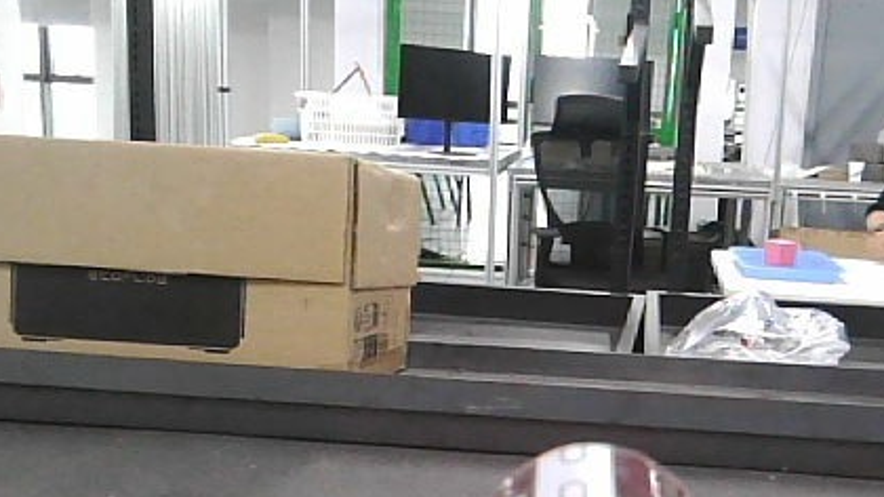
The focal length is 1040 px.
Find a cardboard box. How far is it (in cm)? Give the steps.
Position in the image: (142, 249)
Edges: (160, 356), (172, 146)
Size in the image = √((172 − 160)² + (356 − 146)²) = 210 px
Real size ≈ 21.1 cm
Distance from the camera = focal length × real size ÷ size in the image = 1040 × 21.1 ÷ 210 = 104.5 cm
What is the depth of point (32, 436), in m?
1.017
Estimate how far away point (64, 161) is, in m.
1.027
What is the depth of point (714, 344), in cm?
165.9
